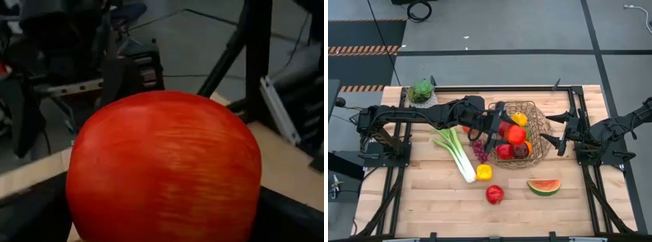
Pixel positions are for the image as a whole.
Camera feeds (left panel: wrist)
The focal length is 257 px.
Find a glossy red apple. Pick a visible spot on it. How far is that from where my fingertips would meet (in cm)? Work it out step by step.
Where the fingertips would meet: at (155, 188), depth ≈ 11.0 cm
Glossy red apple: at (163, 183), depth ≈ 6.5 cm
Ahead = object depth − fingertip depth = 6.5 − 11.0 = -4.5 cm
Right of the fingertips ≈ -0.2 cm
Down from the fingertips ≈ -0.9 cm
Straight-line distance = √(ahead² + right² + down²) = √((-4.5)² + (-0.2)² + (-0.9)²) = 4.6 cm
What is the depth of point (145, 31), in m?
4.217
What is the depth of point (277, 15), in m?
3.331
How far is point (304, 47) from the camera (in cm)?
255.9
